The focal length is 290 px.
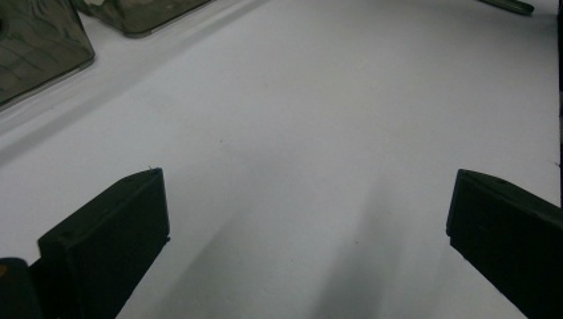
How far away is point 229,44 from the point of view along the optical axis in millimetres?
201

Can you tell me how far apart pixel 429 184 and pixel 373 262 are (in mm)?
58

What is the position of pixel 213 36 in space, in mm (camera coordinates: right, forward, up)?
(-49, 206, 88)

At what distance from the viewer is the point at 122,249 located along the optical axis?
0.214 ft

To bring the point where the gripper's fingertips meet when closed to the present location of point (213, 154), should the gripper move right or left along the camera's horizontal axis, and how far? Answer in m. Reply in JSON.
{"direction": "left", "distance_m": 0.044}

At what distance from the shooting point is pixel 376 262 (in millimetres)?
123

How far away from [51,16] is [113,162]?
7.9 cm

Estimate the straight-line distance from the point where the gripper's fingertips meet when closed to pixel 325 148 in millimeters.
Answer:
48

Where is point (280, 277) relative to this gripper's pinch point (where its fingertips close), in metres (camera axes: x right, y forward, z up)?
(-0.010, 0.001, -0.039)

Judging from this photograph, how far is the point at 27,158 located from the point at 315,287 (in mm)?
139

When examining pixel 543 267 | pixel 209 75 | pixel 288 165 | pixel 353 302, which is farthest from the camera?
pixel 209 75

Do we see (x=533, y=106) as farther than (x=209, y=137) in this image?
Yes

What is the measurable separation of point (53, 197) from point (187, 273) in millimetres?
67

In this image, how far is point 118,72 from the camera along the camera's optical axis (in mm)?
171

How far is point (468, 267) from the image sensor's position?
12.7 cm

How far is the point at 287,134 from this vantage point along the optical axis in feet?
0.522

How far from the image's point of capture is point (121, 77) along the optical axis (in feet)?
0.553

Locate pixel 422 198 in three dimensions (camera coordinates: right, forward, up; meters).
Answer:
(0.072, 0.146, -0.020)

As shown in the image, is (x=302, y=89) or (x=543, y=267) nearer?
(x=543, y=267)

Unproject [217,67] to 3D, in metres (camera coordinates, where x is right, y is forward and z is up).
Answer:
(-0.042, 0.186, 0.059)

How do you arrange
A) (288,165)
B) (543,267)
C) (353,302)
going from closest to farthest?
(543,267), (353,302), (288,165)

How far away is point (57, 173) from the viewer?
128 millimetres

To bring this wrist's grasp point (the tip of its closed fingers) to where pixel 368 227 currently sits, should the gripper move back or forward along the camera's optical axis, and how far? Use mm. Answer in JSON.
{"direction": "forward", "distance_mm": 19}

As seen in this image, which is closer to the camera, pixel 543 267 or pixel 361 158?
pixel 543 267

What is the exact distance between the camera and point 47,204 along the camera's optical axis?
119 millimetres

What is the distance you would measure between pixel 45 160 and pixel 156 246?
9.0 cm

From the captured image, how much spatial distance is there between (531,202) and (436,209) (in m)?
0.082
